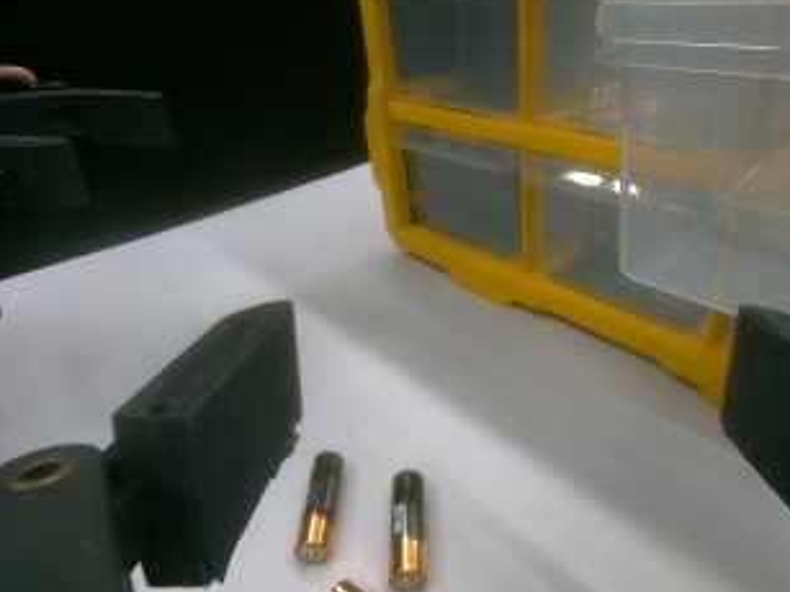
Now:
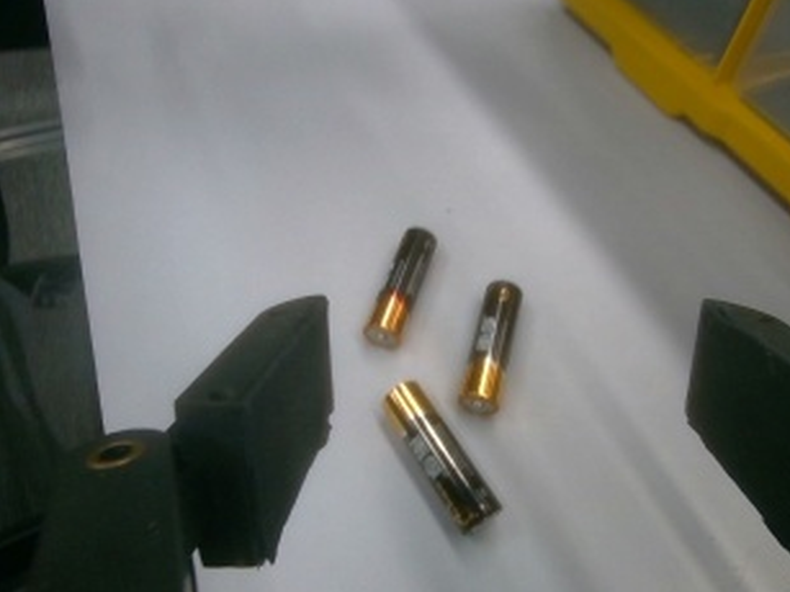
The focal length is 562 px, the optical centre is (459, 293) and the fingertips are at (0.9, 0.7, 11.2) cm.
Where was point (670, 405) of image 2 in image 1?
[572, 527]
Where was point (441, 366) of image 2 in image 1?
[369, 560]
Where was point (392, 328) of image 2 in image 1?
[319, 541]
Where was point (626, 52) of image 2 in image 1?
[459, 271]
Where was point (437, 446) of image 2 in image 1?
out of view
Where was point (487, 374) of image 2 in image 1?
[408, 550]
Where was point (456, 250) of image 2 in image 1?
[361, 461]
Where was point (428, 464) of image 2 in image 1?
out of view
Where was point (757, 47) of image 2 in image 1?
[543, 241]
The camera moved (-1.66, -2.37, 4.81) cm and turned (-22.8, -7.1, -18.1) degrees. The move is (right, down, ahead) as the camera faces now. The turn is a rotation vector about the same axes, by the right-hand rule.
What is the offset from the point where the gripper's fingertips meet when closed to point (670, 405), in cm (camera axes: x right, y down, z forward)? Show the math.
In image 1: (572, 527)
Lens distortion: small
With the camera's turn undone = (572, 527) rotated by (22.8, 7.1, 18.1) degrees = (592, 329)
Disparity in x = 592 - 670 = -78 px
Pixels from centre = 592 - 459 = 133 px
Depth = (focal length · move right - pixels from centre · move ahead) / disparity = (562 · (-1.66) - 133 · 4.81) / (-78) = (-932.92 - 639.73) / (-78) = -1572.65 / (-78) = 20.2 cm
Right of the camera = (x - centre x) · depth / focal length = (670 - 459) · 20.2 / 562 = 7.6 cm
Down from the camera = (y - centre y) · depth / focal length = (405 - 293) · 20.2 / 562 = 4.0 cm
From the fingertips = (right, down, depth) - fingertips = (7.6, 4.0, 20.2) - (0.9, 0.7, 11.2) = (6.7, 3.3, 9.0) cm
Between the fingers? no
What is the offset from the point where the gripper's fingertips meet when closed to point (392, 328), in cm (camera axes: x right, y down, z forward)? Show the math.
In image 1: (319, 541)
Lens distortion: small
With the camera's turn undone = (319, 541) rotated by (22.8, 7.1, 18.1) degrees = (369, 264)
Disparity in y = 264 - 328 = -64 px
Pixels from centre = 264 - 293 = -29 px
Depth = (focal length · move down - pixels from centre · move ahead) / disparity = (562 · (-2.37) - (-29) · 4.81) / (-64) = (-1331.94 - (-139.49)) / (-64) = -1192.45 / (-64) = 18.6 cm
Right of the camera = (x - centre x) · depth / focal length = (392 - 459) · 18.6 / 562 = -2.2 cm
Down from the camera = (y - centre y) · depth / focal length = (328 - 293) · 18.6 / 562 = 1.2 cm
From the fingertips = (right, down, depth) - fingertips = (-2.2, 1.2, 18.6) - (0.9, 0.7, 11.2) = (-3.1, 0.5, 7.4) cm
Between the fingers? no
